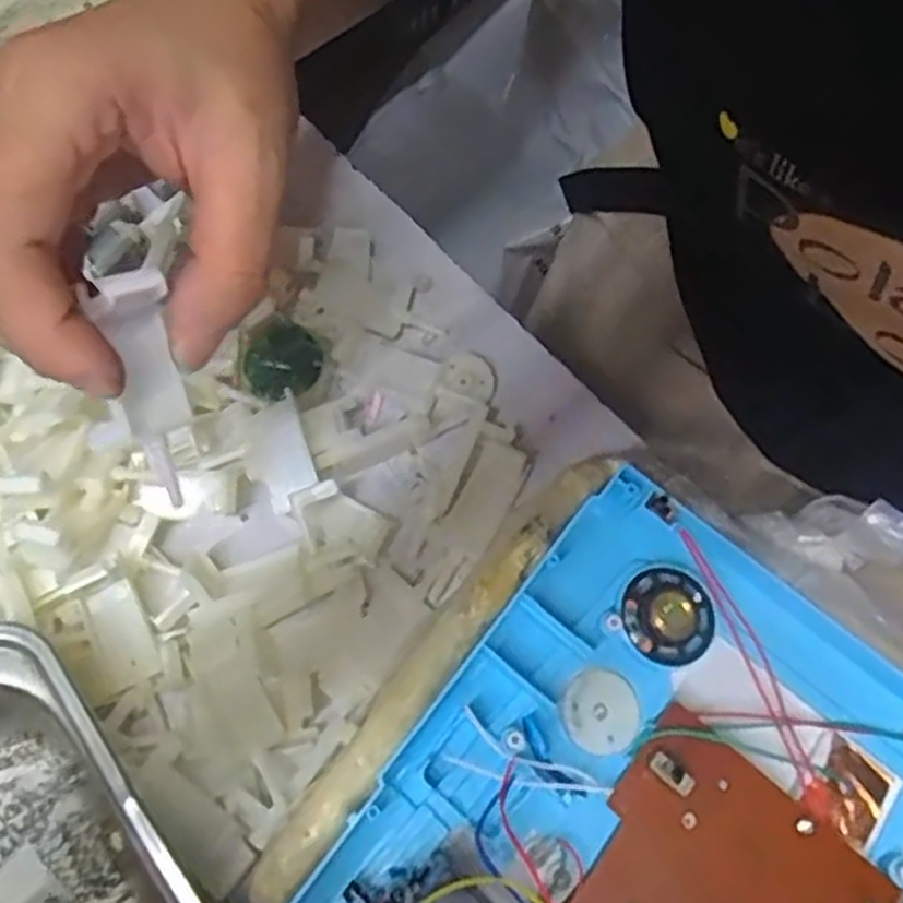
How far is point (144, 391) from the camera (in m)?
0.199
